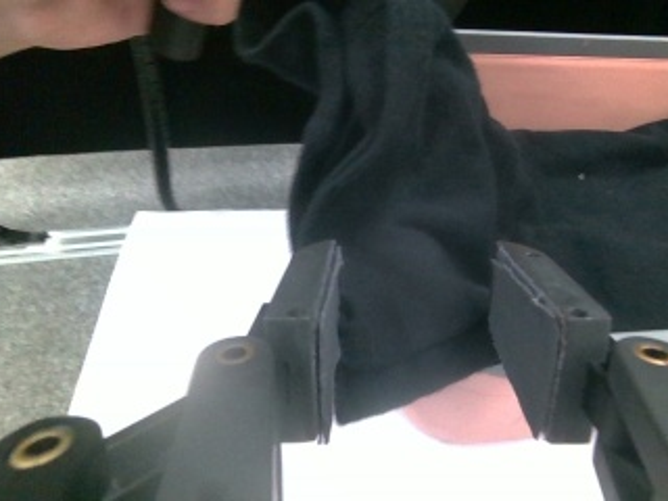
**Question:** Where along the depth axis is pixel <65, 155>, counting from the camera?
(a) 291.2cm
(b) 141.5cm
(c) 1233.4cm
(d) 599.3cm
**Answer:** (b)

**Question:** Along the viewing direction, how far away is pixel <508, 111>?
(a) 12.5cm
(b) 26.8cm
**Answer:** (b)

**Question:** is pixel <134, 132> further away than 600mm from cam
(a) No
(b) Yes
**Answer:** (b)

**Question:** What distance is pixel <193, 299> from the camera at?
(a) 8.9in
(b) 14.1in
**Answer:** (a)

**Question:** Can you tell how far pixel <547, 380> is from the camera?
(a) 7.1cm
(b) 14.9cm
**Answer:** (a)

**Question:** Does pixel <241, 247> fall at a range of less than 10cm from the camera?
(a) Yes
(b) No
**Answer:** (b)

